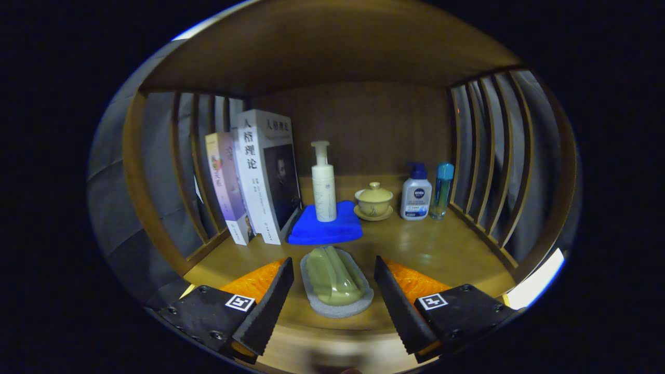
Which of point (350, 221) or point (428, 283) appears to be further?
point (350, 221)

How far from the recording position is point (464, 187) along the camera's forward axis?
0.31m

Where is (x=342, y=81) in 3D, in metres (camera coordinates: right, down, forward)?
(0.016, -0.303, 0.315)

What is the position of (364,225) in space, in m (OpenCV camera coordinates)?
(0.059, 0.072, 0.335)

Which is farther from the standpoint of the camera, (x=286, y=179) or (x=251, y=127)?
(x=286, y=179)

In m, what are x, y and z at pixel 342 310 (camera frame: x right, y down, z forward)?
(0.008, 0.138, 0.135)

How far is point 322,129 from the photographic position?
1.213 ft

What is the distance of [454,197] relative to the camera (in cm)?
35.6

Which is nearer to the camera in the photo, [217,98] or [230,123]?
[217,98]

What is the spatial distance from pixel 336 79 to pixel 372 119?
14.0cm

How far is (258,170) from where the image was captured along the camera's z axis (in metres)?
0.24

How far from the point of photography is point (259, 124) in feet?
0.75

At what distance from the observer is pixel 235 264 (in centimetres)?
22.8

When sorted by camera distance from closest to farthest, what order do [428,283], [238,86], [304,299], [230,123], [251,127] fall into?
[428,283], [304,299], [251,127], [238,86], [230,123]

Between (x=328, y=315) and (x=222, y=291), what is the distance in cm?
12.5

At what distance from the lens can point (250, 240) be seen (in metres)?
0.30

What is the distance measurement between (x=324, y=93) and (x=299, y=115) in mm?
87

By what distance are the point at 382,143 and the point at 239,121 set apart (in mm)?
299

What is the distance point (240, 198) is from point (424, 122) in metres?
0.44

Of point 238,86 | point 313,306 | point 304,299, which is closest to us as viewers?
point 313,306

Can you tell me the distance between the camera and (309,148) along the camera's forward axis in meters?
0.39

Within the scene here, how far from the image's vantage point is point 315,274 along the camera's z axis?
16.4 centimetres

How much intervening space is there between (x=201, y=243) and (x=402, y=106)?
549 mm
